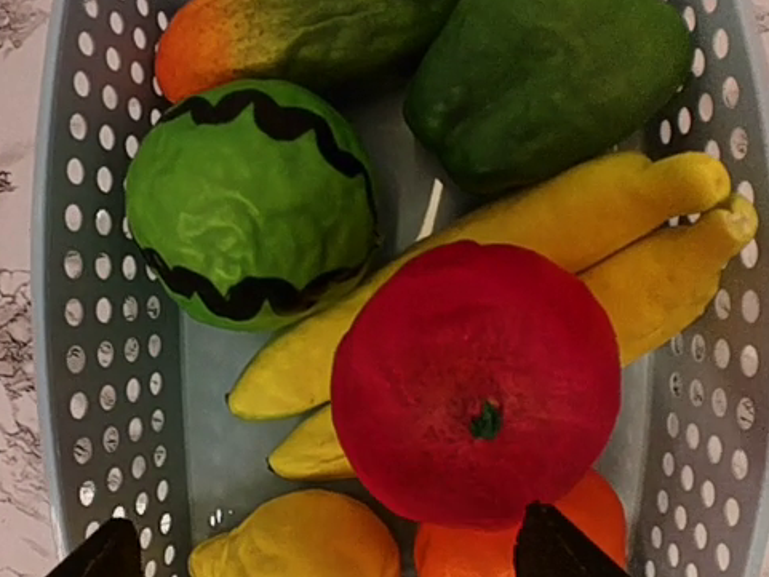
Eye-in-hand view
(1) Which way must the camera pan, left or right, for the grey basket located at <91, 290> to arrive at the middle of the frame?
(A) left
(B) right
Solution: A
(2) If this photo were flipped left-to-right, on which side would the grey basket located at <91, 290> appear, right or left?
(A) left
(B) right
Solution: B
